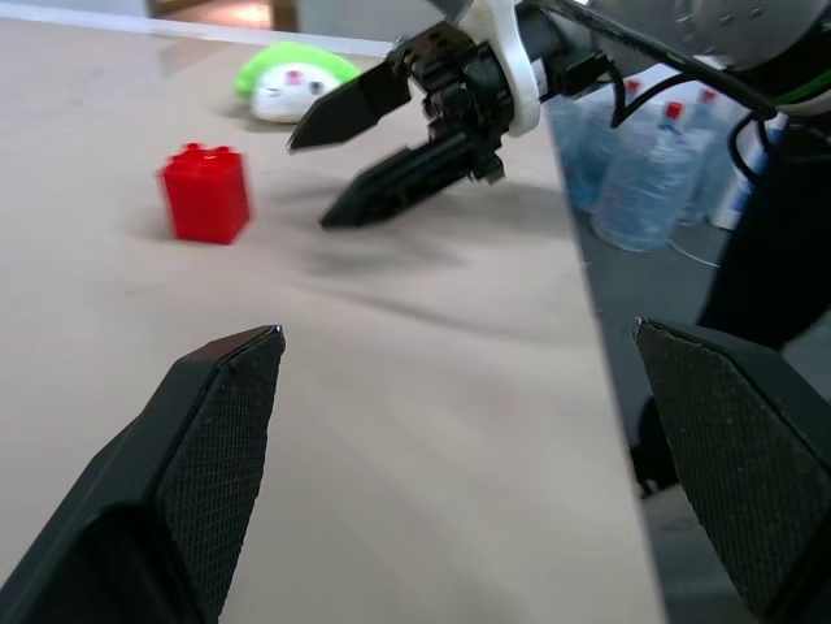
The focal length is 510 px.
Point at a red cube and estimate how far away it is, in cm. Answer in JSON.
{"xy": [203, 178], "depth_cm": 23.1}
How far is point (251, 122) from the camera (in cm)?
39.2
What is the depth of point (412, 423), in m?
0.178
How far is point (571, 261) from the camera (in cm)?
27.3
